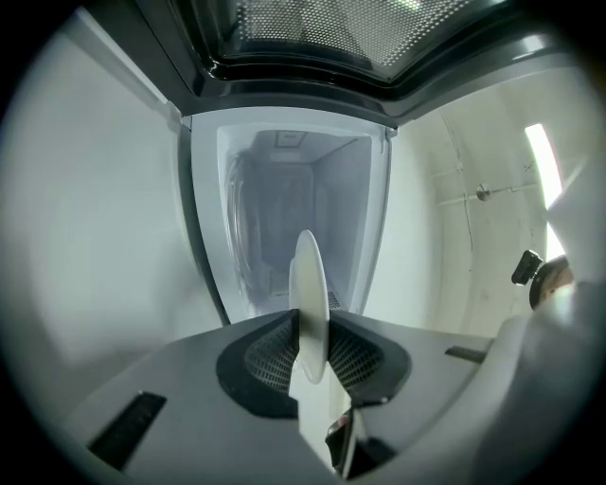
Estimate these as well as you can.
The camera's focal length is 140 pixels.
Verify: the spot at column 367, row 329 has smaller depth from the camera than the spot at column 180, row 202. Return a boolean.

true

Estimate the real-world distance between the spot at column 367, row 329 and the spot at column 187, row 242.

roughly 207 mm

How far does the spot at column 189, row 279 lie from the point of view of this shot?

I'd estimate 153 mm.

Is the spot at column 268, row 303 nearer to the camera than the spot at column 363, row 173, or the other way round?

The spot at column 363, row 173 is closer.

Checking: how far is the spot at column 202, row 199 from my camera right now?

The camera is 136 mm from the spot at column 202, row 199.

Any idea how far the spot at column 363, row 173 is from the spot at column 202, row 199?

Around 199 mm.

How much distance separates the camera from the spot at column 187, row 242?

It's about 150 mm away.

